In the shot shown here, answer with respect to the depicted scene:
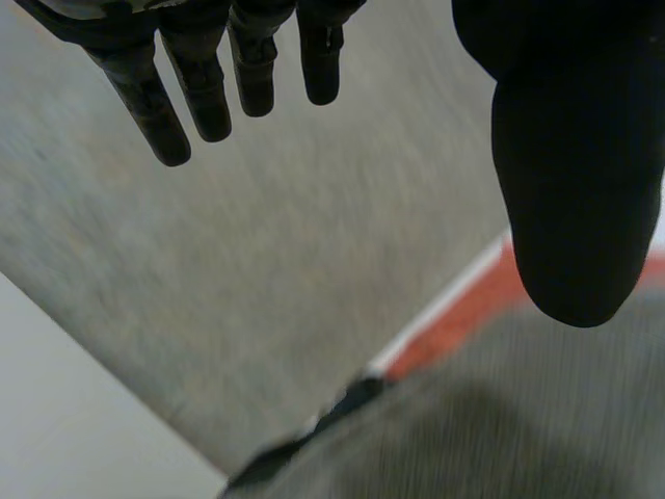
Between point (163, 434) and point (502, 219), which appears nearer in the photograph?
point (163, 434)

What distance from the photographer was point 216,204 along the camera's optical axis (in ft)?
1.687

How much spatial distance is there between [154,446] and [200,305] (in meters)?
0.168

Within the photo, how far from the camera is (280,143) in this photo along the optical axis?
524 mm

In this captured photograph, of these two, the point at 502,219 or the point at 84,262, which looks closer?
the point at 84,262

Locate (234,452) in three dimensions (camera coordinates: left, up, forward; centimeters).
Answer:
(13.3, -26.7, 54.2)

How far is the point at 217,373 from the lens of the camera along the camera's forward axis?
0.531 m

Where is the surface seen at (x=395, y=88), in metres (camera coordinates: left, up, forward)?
(-0.083, 0.221, 0.547)

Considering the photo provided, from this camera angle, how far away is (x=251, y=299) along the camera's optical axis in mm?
532

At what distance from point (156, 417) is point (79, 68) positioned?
42.9 centimetres

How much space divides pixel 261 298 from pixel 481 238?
0.323 metres

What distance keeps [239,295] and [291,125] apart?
0.754ft

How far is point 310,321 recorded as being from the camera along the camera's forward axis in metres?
0.549

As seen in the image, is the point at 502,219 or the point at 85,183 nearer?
the point at 85,183

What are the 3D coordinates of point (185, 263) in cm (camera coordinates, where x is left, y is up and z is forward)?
(18.6, -1.3, 51.3)

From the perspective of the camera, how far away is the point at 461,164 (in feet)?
1.884

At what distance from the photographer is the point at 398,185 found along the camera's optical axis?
0.558 metres

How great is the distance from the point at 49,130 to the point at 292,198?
11.57 inches

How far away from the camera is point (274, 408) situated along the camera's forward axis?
548 millimetres

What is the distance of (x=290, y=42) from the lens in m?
0.516

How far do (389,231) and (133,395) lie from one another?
38.8 centimetres
